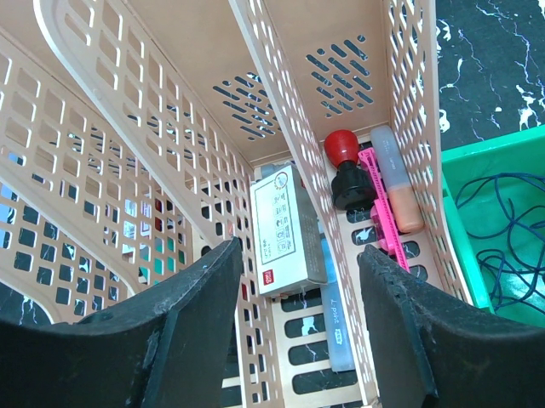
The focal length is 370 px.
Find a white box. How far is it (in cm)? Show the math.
Position in the image: (288, 250)
Edge pixels: (275, 173), (294, 292)
Size in the image = sqrt((294 - 275)**2 + (292 - 173)**2) = 121 px
True size ~ 11.3 cm
Depth = focal length * true size / size in the image = 370 * 11.3 / 121 = 34.6 cm
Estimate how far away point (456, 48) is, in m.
0.42
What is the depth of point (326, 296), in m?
0.33
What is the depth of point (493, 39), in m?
0.41
